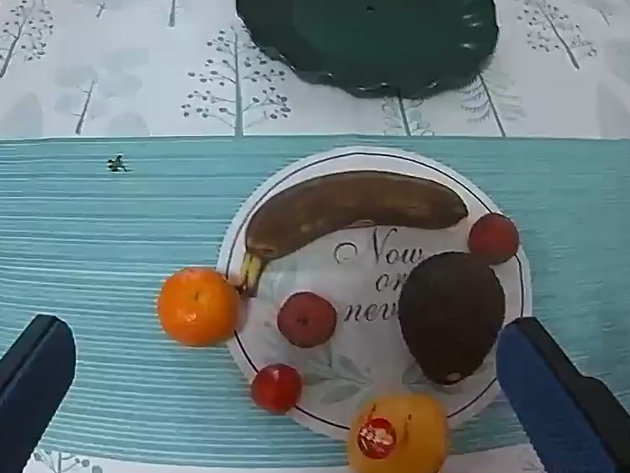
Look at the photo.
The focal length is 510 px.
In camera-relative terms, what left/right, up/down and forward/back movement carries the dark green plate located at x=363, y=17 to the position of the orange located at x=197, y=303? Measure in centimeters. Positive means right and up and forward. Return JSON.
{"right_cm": -12.1, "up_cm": -21.4, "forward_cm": -18.4}
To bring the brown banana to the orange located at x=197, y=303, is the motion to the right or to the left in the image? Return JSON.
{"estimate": "left"}
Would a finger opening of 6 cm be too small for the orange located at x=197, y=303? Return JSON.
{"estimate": false}
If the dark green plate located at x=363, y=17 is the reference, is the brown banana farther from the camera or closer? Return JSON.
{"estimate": "closer"}
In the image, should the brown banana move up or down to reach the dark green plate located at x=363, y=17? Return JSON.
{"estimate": "up"}
